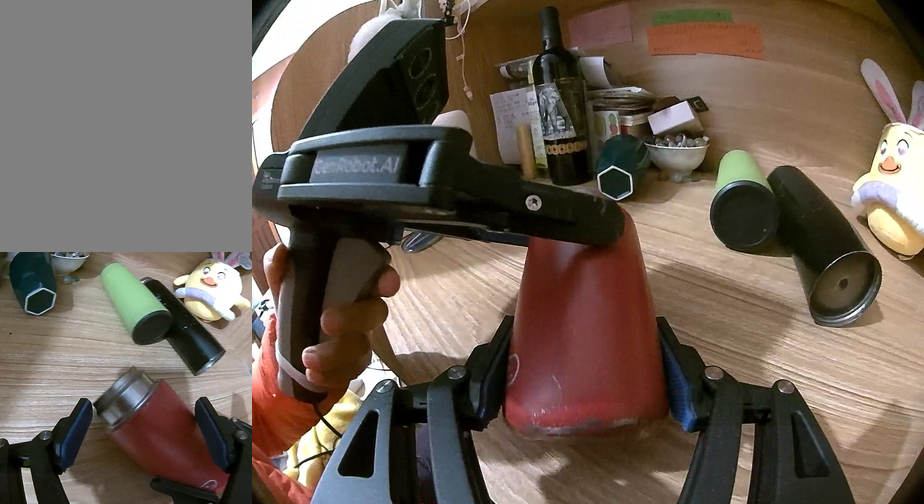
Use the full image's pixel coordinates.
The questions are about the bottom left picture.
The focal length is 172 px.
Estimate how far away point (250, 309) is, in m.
0.41
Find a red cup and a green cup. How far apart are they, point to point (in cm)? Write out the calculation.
Red cup: pixel (161, 432), depth ≈ 10.4 cm
Green cup: pixel (136, 306), depth ≈ 22.8 cm
Difference in the image plane ≈ 11.9 cm
Depth difference = 22.8 − 10.4 = 12.4 cm
Total distance = √(difference in the image plane² + depth difference²) = √(11.9² + 12.4²) = 17.2 cm
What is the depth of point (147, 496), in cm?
11.7
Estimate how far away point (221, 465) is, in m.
0.06
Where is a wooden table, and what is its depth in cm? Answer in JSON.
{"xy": [4, 370], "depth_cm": 13.0}
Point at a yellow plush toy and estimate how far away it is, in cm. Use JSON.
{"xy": [215, 292], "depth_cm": 38.0}
